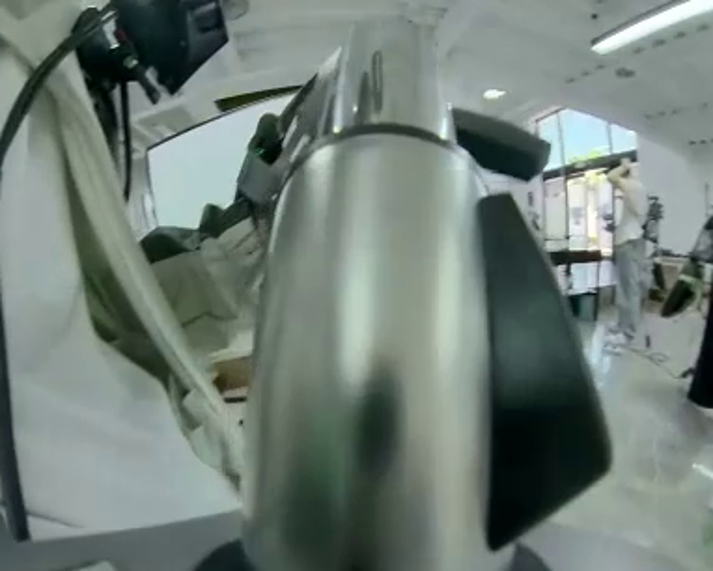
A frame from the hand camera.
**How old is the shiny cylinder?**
The photo can't show how old the shiny cylinder is.

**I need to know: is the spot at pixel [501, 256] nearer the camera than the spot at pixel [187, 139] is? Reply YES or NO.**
YES.

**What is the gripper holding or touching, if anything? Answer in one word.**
Unclear

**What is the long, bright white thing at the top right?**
It is a ceiling light.

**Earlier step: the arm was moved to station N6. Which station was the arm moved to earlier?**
Station N6

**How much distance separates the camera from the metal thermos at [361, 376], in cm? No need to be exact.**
5 cm.

